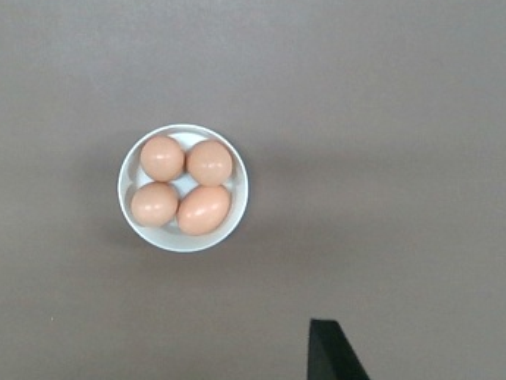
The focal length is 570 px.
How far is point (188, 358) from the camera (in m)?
0.59
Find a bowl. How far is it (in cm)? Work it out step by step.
Location: (169, 238)
Edge pixels: (118, 187), (247, 187)
Size in the image = 247 - 118 = 129 px
Actual size ≈ 12.0 cm
Depth = focal length * actual size / size in the image = 570 * 12.0 / 129 = 53.0 cm
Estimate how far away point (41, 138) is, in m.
0.57
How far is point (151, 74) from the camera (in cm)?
55.6
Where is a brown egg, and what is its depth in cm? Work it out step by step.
Location: (204, 209)
Edge pixels: (179, 211), (228, 211)
Size in the image = 228 - 179 = 49 px
Actual size ≈ 4.5 cm
Depth = focal length * actual size / size in the image = 570 * 4.5 / 49 = 52.3 cm
